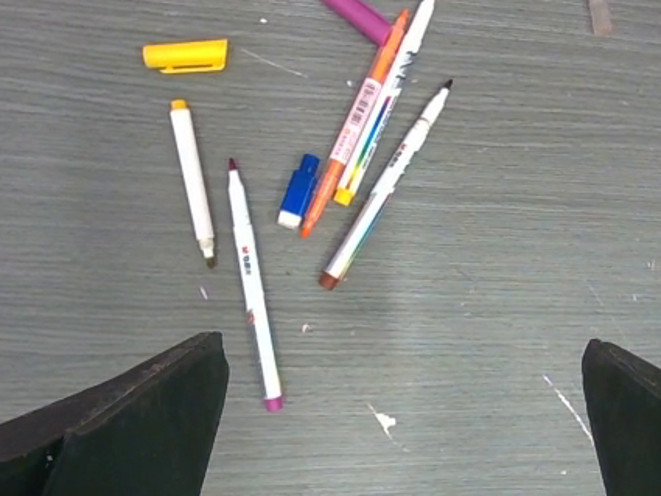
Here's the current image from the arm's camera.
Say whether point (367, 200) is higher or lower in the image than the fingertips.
higher
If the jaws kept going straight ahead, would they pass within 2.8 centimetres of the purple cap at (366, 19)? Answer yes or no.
no
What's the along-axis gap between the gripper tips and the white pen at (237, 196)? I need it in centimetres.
15.3 centimetres
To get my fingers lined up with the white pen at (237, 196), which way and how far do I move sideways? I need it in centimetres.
left: 9.0 centimetres
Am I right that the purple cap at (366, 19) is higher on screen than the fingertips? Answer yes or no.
yes
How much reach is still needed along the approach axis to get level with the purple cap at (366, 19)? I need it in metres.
0.233 metres
